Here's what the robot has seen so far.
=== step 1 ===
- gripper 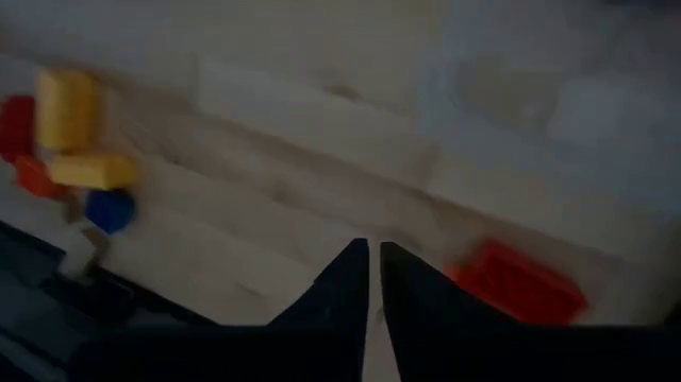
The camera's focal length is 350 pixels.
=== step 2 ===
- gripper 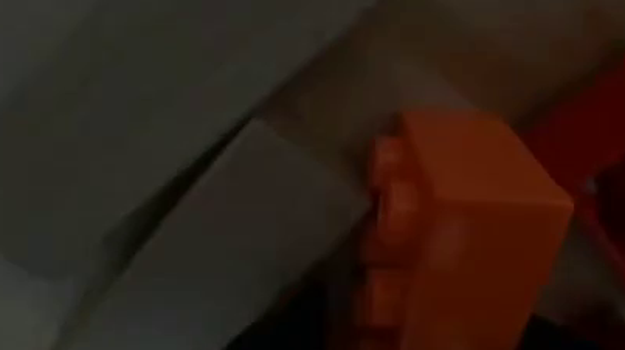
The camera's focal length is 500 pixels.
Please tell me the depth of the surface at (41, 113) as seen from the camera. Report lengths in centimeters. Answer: ~7.6 cm
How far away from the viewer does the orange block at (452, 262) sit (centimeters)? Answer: ~6.7 cm
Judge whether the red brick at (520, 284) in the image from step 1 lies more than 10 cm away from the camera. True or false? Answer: true
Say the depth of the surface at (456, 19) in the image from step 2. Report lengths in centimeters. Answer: ~8.1 cm
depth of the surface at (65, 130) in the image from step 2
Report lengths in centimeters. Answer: ~7.7 cm
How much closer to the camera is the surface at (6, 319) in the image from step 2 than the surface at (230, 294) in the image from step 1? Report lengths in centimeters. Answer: 21.2 cm
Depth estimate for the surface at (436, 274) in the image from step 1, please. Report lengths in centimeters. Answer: ~8.0 cm
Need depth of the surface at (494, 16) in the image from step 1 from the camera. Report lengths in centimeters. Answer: ~19.4 cm
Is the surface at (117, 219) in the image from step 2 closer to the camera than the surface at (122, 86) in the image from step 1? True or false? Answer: true
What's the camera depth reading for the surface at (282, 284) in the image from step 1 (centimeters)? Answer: ~29.9 cm
